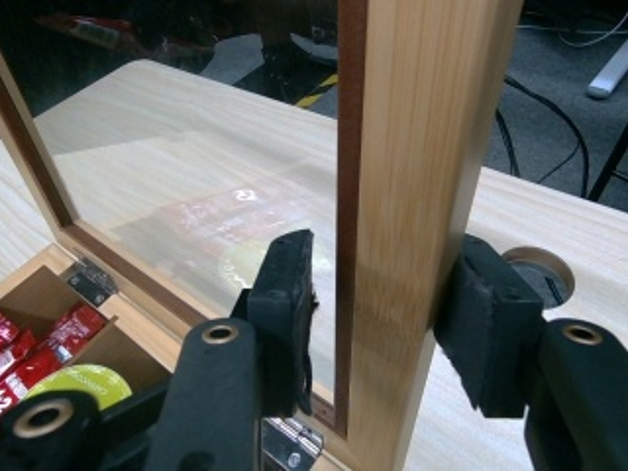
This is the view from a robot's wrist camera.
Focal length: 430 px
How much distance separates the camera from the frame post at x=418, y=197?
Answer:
0.069 m.
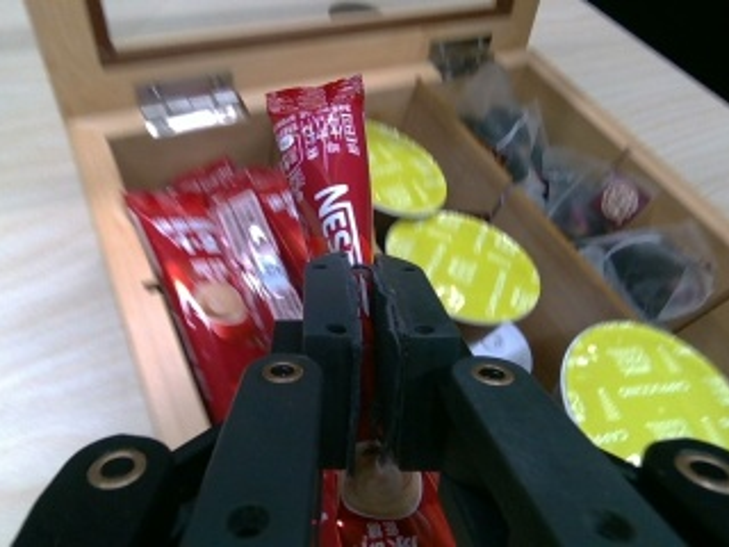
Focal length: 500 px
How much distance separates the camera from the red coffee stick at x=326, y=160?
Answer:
0.109 m.
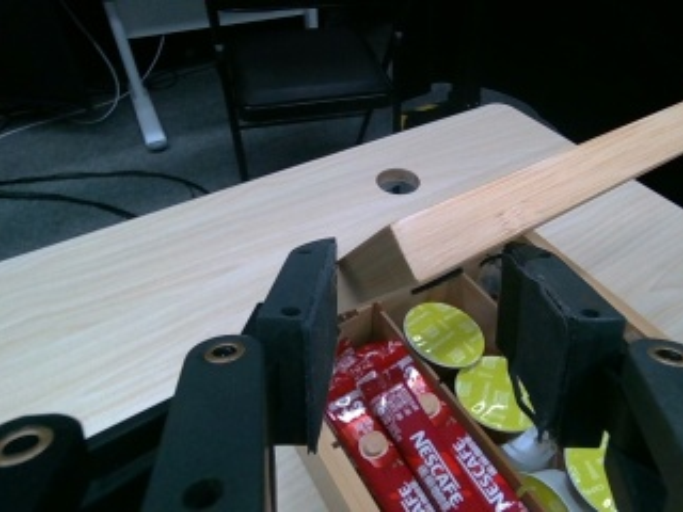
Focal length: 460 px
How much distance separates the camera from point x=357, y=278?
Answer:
0.113 m.
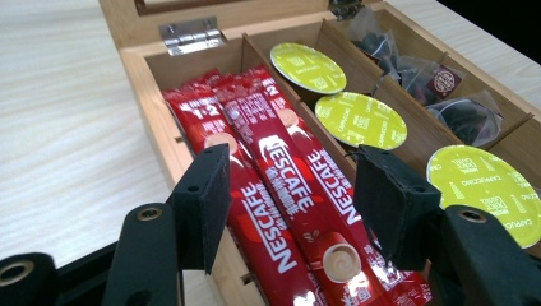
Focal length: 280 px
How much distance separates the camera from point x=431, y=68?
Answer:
0.203 m.
